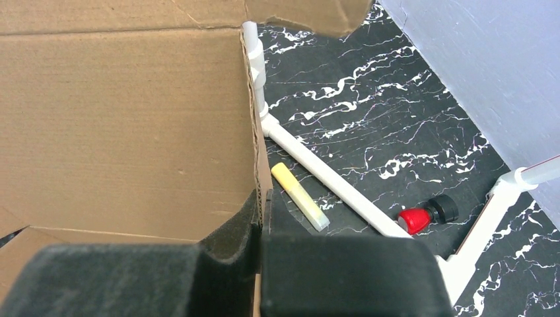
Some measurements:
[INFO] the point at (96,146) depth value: 169 mm
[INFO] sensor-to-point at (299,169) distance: 457 mm
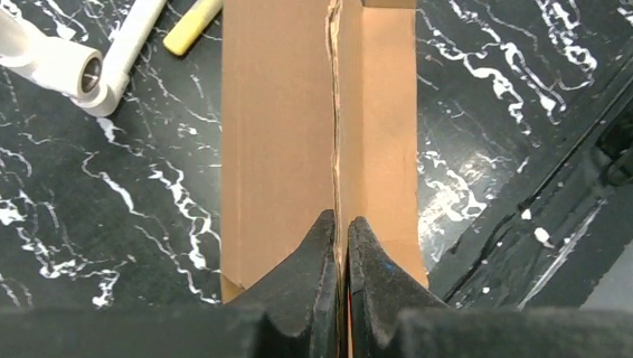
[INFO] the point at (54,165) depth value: 497 mm
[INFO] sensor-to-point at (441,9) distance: 552 mm
